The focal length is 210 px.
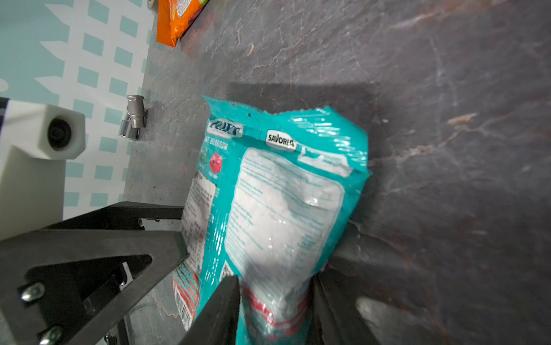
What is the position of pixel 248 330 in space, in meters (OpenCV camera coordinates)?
(-0.012, 0.064, 0.092)

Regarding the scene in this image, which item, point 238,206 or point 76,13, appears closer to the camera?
point 238,206

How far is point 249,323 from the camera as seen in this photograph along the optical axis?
9.2 centimetres

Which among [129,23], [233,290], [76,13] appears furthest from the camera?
[129,23]

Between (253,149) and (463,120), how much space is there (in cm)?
8.6

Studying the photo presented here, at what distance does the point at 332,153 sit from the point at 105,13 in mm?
573

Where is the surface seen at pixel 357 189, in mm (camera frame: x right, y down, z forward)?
(32, 6, 82)

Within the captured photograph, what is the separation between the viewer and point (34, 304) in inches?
3.85

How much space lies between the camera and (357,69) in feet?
0.324

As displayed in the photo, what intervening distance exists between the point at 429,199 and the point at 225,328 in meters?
0.083

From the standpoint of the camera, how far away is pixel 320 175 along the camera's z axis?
8.8 centimetres

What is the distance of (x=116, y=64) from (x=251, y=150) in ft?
1.677

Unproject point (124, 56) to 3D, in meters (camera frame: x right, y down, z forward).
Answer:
(-0.327, -0.235, 0.455)

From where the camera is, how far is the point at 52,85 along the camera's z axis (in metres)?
0.394

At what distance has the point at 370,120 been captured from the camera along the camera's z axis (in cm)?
9.2

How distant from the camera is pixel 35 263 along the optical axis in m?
0.097

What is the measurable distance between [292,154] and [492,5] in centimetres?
8.2

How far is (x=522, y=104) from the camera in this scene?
0.061m

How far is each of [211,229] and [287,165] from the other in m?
0.067

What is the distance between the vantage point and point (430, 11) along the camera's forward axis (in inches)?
3.14

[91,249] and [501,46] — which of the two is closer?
[501,46]

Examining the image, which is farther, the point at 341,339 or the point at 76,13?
the point at 76,13

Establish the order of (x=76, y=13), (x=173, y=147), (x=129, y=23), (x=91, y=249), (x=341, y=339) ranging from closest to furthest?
1. (x=341, y=339)
2. (x=91, y=249)
3. (x=173, y=147)
4. (x=76, y=13)
5. (x=129, y=23)
